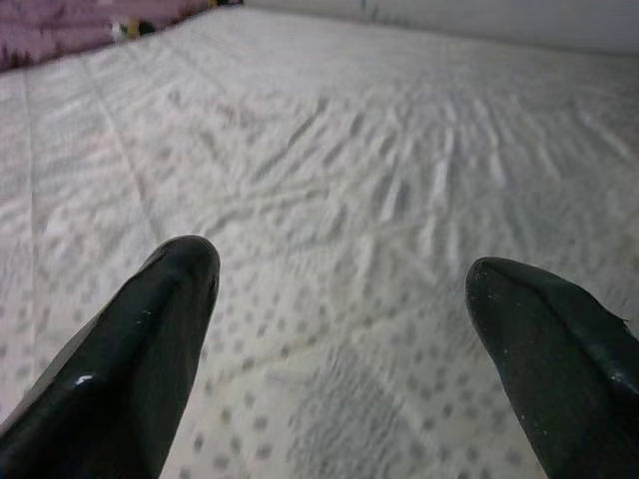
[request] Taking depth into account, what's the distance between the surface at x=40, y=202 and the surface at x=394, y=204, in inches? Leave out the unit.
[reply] 14.8
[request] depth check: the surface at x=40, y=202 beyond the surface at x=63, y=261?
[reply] Yes.
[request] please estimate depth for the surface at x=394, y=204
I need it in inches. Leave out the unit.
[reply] 18.0
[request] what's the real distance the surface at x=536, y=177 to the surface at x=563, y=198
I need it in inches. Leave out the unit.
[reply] 2.0
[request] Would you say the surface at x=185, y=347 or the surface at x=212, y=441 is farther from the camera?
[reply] surface at x=212, y=441
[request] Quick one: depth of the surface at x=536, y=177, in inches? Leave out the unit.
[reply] 21.3
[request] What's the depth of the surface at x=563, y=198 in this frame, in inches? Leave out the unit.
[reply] 19.8
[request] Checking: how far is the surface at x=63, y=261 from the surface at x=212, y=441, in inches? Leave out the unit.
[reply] 8.6
